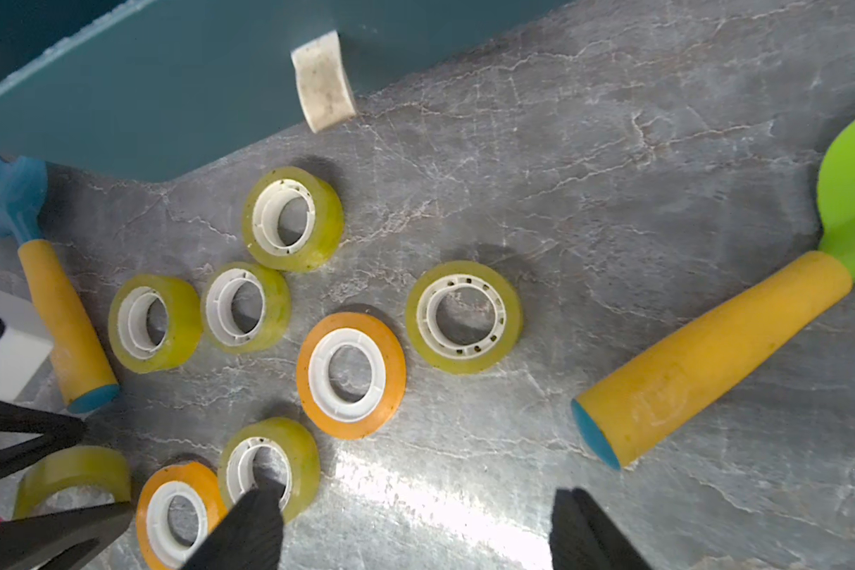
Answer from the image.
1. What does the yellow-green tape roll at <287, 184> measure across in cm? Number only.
5.1
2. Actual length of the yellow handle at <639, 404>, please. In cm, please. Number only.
10.5
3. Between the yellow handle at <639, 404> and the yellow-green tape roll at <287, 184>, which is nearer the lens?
yellow handle
